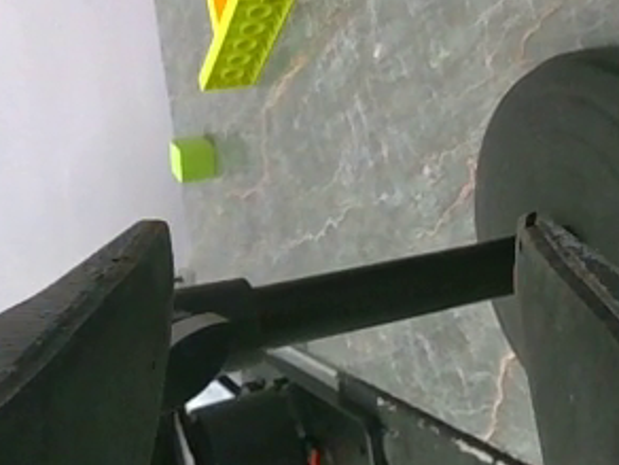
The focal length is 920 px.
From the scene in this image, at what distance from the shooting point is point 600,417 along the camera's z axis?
0.100 metres

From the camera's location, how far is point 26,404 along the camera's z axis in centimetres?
8.4

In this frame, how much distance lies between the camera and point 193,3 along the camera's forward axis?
62.4 cm

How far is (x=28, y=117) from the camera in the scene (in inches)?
30.28

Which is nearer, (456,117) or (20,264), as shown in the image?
(456,117)

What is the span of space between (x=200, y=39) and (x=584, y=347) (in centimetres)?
55.0

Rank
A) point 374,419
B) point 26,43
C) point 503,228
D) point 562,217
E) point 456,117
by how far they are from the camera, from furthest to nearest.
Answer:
point 26,43 → point 374,419 → point 456,117 → point 503,228 → point 562,217

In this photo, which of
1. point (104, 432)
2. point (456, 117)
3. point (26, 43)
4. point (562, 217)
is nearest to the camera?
point (104, 432)

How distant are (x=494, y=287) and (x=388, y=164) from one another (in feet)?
0.544

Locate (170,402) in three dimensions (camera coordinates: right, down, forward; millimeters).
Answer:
(-29, 35, 201)

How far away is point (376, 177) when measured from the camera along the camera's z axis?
1.364ft

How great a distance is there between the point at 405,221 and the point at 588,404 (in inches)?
11.44

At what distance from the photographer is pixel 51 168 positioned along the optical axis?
78.1 centimetres

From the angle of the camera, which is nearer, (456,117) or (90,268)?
(90,268)

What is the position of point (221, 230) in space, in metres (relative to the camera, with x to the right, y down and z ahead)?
(-0.061, -0.003, 0.656)

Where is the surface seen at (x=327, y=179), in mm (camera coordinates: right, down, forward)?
(10, -28, 468)

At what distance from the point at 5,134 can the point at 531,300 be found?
0.694 meters

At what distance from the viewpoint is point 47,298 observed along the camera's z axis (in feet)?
0.363

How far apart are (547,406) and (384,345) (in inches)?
12.43

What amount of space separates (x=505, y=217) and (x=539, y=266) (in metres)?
0.166

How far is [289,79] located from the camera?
487mm

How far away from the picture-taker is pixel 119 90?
0.793m

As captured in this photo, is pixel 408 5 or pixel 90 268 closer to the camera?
pixel 90 268
